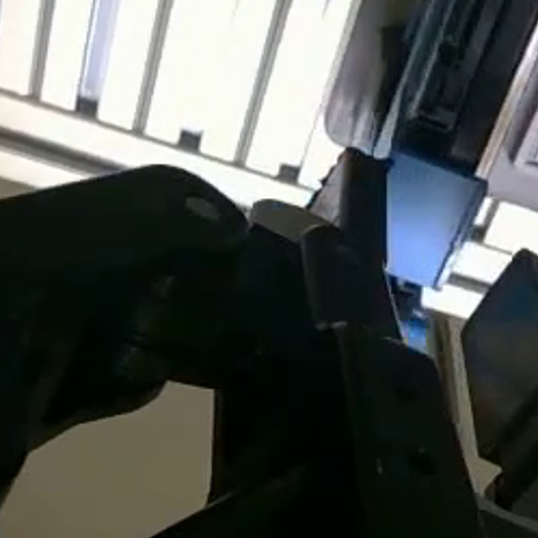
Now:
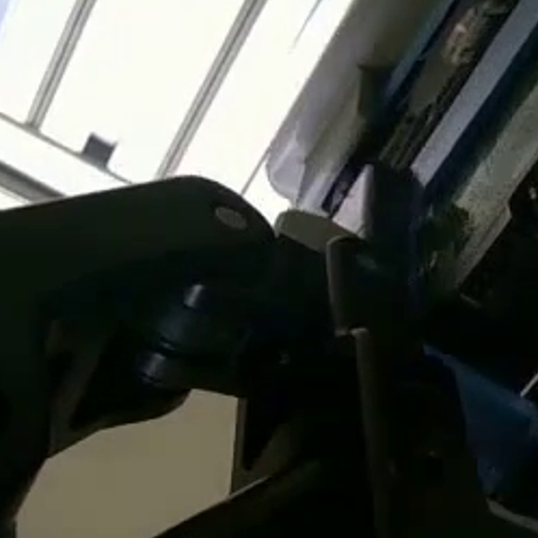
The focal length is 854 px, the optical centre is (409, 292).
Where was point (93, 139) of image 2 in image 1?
[184, 131]
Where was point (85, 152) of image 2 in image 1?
[178, 141]
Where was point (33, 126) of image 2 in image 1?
[139, 135]
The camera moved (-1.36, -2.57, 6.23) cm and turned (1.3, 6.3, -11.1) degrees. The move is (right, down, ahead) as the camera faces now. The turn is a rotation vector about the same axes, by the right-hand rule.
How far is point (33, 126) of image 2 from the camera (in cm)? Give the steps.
Match in image 1: (139, 135)
Lens distortion: small
With the camera's turn undone = (139, 135) rotated by (-1.3, -6.3, 11.1) degrees = (69, 89)
Disparity in y = 89 - 126 = -37 px
Pixels from centre = 89 - 292 = -203 px
Depth = (focal length × move down - pixels from centre × move ahead) / disparity = (854 × (-2.57) - (-203) × 6.23) / (-37) = (-2194.78 - (-1264.69)) / (-37) = -930.09 / (-37) = 25.1 cm
